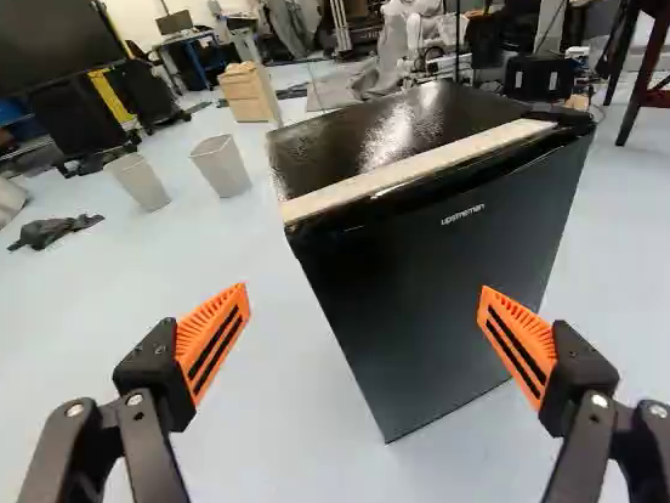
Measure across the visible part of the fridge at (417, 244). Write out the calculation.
True size ≈ 46.2 cm
Opposite edges: (314, 295), (583, 163)
Size in pixels = √((583 - 314)² + (295 - 163)²) = 300 px
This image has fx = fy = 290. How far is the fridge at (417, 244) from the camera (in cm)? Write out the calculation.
Distance = focal length × true size / size in pixels = 290 × 46.2 / 300 = 44.7 cm
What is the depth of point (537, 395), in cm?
12.2
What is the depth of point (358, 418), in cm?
88.0
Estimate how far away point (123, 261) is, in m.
1.787
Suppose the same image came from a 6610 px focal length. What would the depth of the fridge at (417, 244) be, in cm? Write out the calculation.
Distance = focal length × true size / size in pixels = 6610 × 46.2 / 300 = 1017.9 cm
